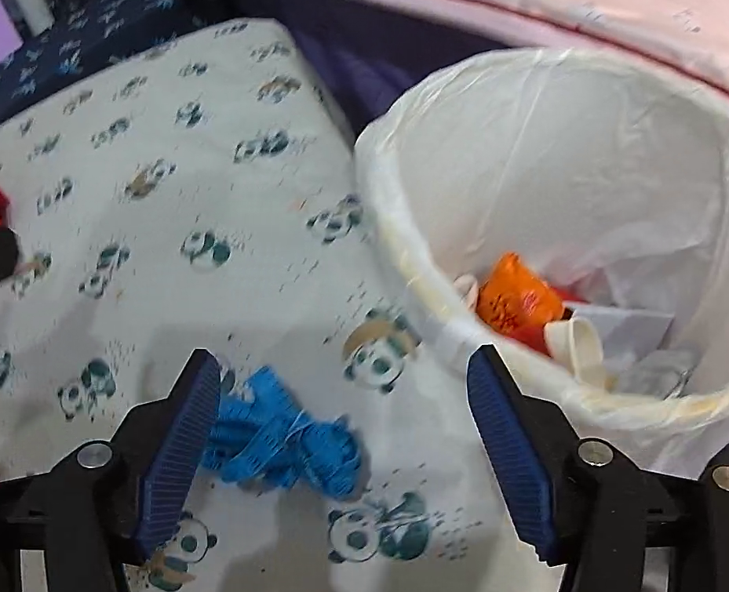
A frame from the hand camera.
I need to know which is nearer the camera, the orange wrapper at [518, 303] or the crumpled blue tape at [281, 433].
The crumpled blue tape
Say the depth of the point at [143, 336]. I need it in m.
0.217 m
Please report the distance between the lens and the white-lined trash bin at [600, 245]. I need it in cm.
37.7 cm
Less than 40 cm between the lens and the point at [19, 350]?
Yes
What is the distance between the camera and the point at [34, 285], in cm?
25.1 cm
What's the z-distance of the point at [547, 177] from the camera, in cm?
35.0 cm
